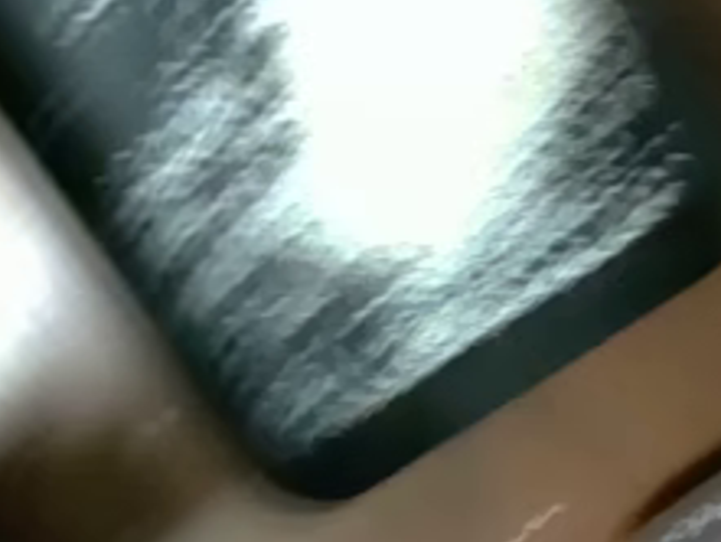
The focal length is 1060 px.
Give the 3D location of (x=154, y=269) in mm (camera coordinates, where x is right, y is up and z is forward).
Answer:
(-66, 1, 359)

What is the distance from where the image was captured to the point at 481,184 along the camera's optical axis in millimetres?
354

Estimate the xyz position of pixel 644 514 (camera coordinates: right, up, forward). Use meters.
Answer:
(0.105, -0.090, 0.383)

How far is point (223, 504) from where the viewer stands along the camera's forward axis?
378mm

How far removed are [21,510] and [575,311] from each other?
0.20 meters

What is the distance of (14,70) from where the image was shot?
345 millimetres

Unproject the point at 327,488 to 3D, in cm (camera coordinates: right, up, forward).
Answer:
(-1.0, -7.6, 37.7)

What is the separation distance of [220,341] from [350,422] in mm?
53

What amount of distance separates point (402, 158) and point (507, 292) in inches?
2.30

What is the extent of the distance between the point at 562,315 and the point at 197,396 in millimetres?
128

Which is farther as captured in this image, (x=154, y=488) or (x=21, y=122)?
(x=154, y=488)

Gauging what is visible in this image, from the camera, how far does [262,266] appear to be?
1.177ft

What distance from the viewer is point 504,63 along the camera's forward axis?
34.5 centimetres

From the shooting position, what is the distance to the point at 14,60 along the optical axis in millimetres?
344

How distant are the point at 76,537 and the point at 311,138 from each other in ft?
0.53

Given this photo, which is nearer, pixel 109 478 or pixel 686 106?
pixel 686 106

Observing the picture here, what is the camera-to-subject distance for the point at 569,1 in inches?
13.43

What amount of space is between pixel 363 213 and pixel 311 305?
0.117 feet

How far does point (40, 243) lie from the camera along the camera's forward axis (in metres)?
0.36

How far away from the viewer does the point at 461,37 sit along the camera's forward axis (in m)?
0.34

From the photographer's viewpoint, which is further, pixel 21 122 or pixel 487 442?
pixel 487 442
